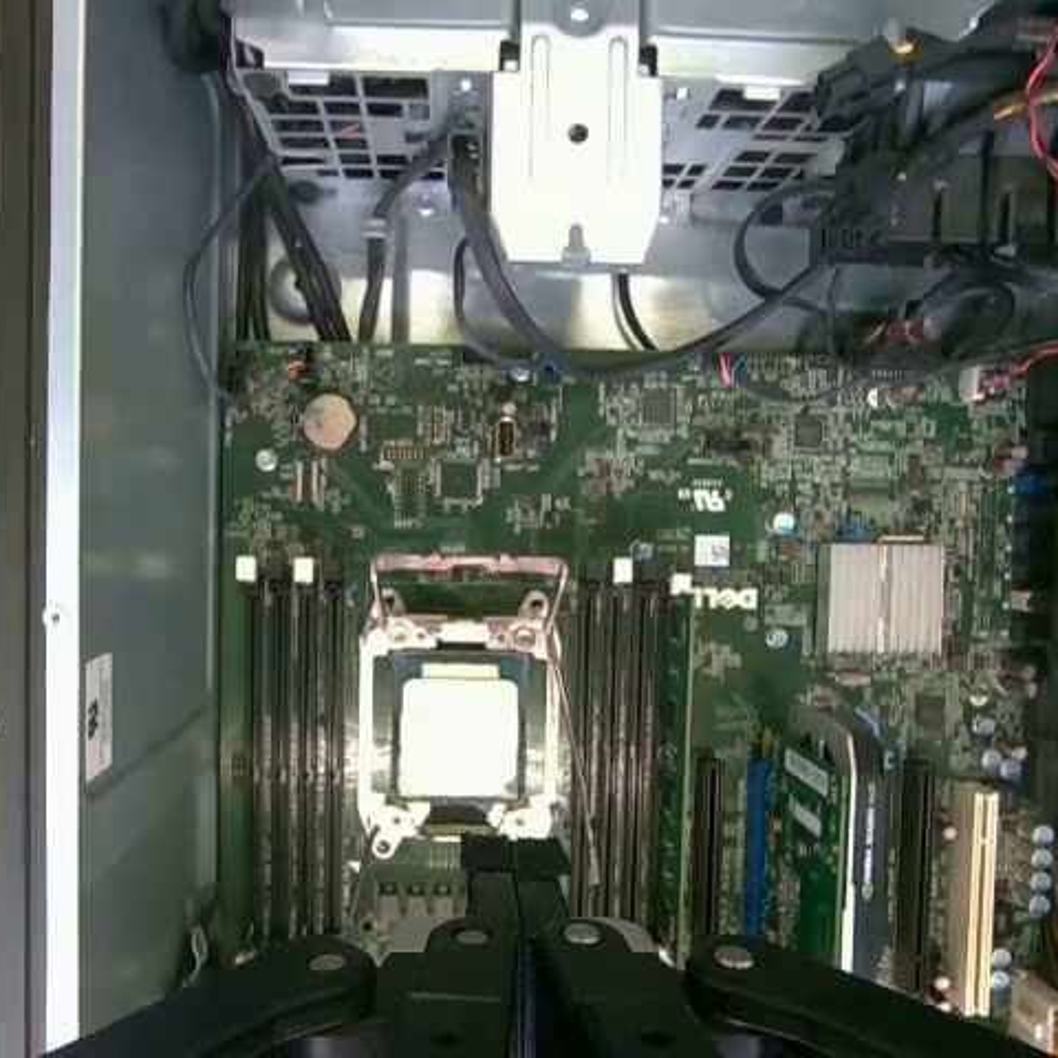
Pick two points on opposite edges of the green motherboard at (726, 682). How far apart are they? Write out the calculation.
Real size ≈ 31.2 cm
Edges: (222, 647), (1021, 704)
Size in the image = √((1021 − 222)² + (704 − 647)²) = 801 px
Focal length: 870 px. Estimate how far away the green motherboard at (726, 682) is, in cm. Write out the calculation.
Depth = focal length × real size / size in the image = 870 × 31.2 / 801 = 33.9 cm
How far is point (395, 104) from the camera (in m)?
0.271
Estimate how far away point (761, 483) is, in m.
0.335
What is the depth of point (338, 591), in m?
0.330
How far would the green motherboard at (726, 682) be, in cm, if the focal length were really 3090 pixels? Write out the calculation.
Depth = focal length × real size / size in the image = 3090 × 31.2 / 801 = 120.4 cm
